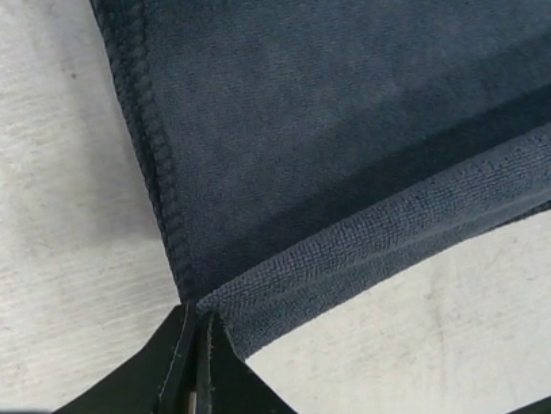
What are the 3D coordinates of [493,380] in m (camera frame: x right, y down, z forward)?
(0.122, 0.098, 0.305)

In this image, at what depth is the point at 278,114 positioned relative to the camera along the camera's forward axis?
18.8cm

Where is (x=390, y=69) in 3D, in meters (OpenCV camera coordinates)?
(0.040, -0.048, 0.198)

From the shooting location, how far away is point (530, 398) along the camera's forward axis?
0.32 metres

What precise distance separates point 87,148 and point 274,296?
80 mm

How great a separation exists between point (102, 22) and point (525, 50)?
0.507 feet

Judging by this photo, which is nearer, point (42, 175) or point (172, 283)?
point (42, 175)

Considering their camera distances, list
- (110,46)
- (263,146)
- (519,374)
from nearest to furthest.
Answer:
(110,46) < (263,146) < (519,374)

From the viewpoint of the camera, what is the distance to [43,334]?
193 millimetres

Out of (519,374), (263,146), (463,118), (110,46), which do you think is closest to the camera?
(110,46)

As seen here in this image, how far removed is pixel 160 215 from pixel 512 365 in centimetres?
22.7

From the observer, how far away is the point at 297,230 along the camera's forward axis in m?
0.20

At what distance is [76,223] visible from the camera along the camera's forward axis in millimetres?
183

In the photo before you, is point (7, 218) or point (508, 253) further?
point (508, 253)

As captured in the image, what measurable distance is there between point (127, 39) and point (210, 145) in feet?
0.14

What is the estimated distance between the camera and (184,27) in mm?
170

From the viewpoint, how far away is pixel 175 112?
177 millimetres

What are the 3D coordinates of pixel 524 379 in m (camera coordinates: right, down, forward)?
(0.143, 0.100, 0.314)

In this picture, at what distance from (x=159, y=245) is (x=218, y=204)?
0.097 ft

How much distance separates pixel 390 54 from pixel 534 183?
6.5 cm

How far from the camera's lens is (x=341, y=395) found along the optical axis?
0.27 meters

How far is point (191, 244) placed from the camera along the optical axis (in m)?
0.19

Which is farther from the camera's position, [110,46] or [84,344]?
[84,344]
